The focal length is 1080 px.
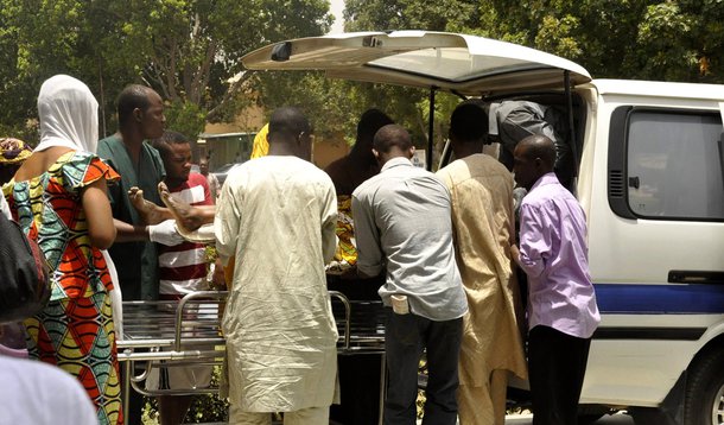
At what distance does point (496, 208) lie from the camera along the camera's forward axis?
221 inches

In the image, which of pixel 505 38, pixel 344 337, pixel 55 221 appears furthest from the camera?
pixel 505 38

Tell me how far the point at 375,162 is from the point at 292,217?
1349 millimetres

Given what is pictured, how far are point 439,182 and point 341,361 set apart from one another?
1.22 m

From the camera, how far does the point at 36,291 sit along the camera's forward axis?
3686 mm

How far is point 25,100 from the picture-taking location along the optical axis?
46719 millimetres

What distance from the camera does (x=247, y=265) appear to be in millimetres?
4852

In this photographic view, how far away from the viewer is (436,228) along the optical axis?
5.24 m

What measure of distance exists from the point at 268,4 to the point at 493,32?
72.8 feet

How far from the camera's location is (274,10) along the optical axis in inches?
1676

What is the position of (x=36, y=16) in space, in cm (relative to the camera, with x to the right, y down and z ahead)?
(-1272, -767, 4238)

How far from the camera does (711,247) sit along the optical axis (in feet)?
18.7

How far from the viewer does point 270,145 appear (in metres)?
5.09

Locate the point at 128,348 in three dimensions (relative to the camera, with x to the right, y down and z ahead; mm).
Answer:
(-1074, 626, 4996)

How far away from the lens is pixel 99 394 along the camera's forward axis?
177 inches

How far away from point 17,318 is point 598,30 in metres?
15.8

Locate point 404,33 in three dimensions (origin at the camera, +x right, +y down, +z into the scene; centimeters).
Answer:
(21, -90, 545)

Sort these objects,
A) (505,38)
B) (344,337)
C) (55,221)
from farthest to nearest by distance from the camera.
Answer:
1. (505,38)
2. (344,337)
3. (55,221)

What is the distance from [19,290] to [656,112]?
3572 mm

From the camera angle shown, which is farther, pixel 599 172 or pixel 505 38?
pixel 505 38

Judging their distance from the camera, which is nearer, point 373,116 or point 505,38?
point 373,116

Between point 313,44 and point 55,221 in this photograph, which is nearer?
point 55,221

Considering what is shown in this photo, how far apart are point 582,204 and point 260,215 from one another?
5.84 ft
